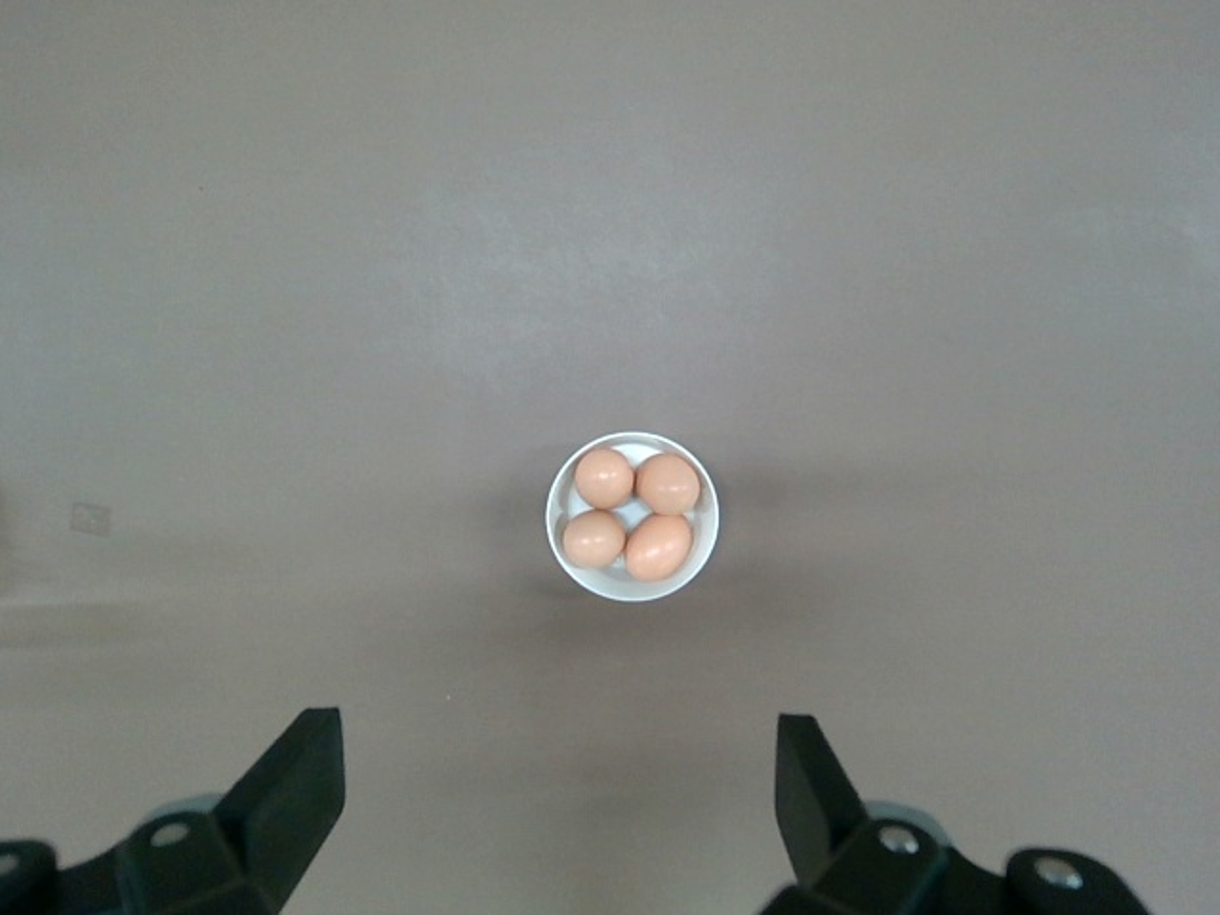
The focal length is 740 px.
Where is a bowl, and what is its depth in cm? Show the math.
Position in the image: (612, 582)
Edges: (546, 516), (717, 516)
Size in pixels = 717 − 546 = 171 px
Physical size ≈ 12.1 cm
Depth = focal length × physical size ÷ size in pixels = 740 × 12.1 ÷ 171 = 52.4 cm
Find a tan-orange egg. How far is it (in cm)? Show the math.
Position in the image: (595, 534)
Edges: (563, 538), (624, 538)
Size in pixels = 624 − 563 = 61 px
Physical size ≈ 4.3 cm
Depth = focal length × physical size ÷ size in pixels = 740 × 4.3 ÷ 61 = 52.2 cm
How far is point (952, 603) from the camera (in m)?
0.570
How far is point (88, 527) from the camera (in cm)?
56.0
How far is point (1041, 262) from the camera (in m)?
0.537
